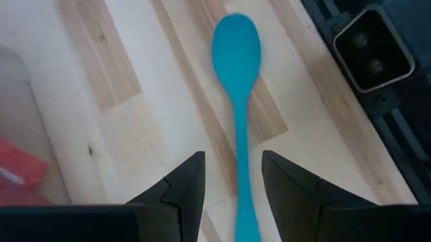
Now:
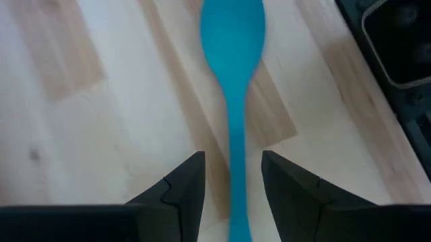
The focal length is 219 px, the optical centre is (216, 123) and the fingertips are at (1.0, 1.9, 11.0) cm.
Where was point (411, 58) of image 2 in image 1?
[368, 71]
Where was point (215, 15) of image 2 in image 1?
[222, 42]
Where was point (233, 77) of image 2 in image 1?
[237, 88]
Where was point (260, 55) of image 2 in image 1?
[257, 71]
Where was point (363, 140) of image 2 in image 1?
[341, 134]
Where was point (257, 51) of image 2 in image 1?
[255, 67]
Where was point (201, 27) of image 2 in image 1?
[212, 51]
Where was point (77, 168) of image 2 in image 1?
[122, 161]
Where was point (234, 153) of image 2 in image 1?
[240, 147]
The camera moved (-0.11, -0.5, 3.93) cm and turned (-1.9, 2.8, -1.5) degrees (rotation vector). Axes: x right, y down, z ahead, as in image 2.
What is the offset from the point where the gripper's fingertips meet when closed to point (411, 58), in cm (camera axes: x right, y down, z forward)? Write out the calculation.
Match in image 1: (368, 71)
Lens distortion: small
With the camera's turn undone = (368, 71) rotated by (1.9, -2.8, 1.5) degrees = (355, 69)
Disparity in x = 355 - 411 = -56 px
Pixels from centre = 355 - 216 = 139 px
Depth = (focal length · move right - pixels from centre · move ahead) / disparity = (219 · (-0.11) - 139 · 3.93) / (-56) = (-24.09 - 546.27) / (-56) = -570.36 / (-56) = 10.2 cm
Right of the camera = (x - centre x) · depth / focal length = (411 - 216) · 10.2 / 219 = 9.1 cm
Down from the camera = (y - centre y) · depth / focal length = (58 - 123) · 10.2 / 219 = -3.0 cm
From the fingertips = (right, down, depth) - fingertips = (9.1, -3.0, 10.2) - (1.0, 1.9, 11.0) = (8.1, -4.9, -0.8) cm
Between the fingers? no
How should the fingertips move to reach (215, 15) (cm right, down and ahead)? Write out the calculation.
Match in image 1: (222, 42)
Lens distortion: small
With the camera's turn undone = (222, 42) rotated by (1.9, -2.8, 1.5) degrees = (214, 34)
Disparity in y = 34 - 15 = 19 px
Pixels from centre = 34 - 123 = -89 px
Depth = (focal length · move down - pixels from centre · move ahead) / disparity = (219 · (-0.5) - (-89) · 3.93) / 19 = (-109.5 - (-349.77)) / 19 = 240.27 / 19 = 12.6 cm
Right of the camera = (x - centre x) · depth / focal length = (215 - 216) · 12.6 / 219 = -0.1 cm
Down from the camera = (y - centre y) · depth / focal length = (15 - 123) · 12.6 / 219 = -6.2 cm
From the fingertips = (right, down, depth) - fingertips = (-0.1, -6.2, 12.6) - (1.0, 1.9, 11.0) = (-1.1, -8.1, 1.6) cm
Between the fingers? no
